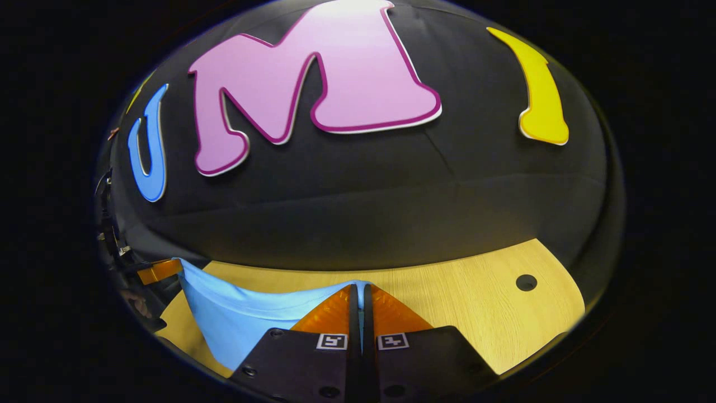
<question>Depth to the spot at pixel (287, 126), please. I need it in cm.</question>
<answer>18.5 cm</answer>
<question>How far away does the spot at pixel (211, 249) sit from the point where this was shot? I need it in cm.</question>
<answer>37.9 cm</answer>
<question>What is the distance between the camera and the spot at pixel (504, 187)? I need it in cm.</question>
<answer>21.6 cm</answer>
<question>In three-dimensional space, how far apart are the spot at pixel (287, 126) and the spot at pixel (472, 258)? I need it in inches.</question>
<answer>17.5 in</answer>
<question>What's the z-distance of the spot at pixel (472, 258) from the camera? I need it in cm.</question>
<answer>33.2 cm</answer>
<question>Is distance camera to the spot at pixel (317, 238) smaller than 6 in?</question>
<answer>no</answer>
